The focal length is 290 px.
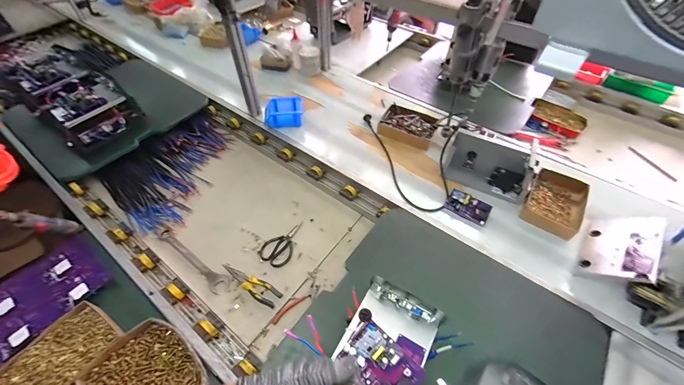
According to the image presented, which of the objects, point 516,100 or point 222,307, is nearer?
point 222,307

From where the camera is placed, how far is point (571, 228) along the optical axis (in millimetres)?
830

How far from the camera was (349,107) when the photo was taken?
1.388 metres

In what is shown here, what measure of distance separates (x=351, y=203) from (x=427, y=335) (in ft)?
1.638

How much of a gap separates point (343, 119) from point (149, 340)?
1.110 m

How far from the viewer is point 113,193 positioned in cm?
102.0

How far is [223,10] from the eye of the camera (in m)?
0.840

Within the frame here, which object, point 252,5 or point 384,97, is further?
point 252,5

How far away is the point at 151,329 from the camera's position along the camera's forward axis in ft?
2.100

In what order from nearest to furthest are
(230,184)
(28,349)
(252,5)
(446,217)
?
(28,349)
(446,217)
(230,184)
(252,5)

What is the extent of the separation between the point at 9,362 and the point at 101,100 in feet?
2.511

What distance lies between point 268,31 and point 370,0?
661 mm

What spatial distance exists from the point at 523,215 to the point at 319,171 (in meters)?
0.667

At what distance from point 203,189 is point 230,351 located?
571mm

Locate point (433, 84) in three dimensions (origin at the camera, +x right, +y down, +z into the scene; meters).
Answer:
(0.426, -0.504, 1.353)

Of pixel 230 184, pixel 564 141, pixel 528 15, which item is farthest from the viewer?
pixel 564 141

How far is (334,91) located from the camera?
1.377 m

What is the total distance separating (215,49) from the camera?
5.378 ft

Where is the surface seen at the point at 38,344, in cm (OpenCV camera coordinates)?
(-63.7, 31.9, 60.9)

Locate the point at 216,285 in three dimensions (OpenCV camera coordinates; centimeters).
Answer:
(-35.2, 26.2, 81.3)

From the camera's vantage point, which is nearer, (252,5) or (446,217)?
(446,217)

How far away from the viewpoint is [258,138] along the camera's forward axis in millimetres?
1147

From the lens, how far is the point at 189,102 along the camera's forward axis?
1201 millimetres
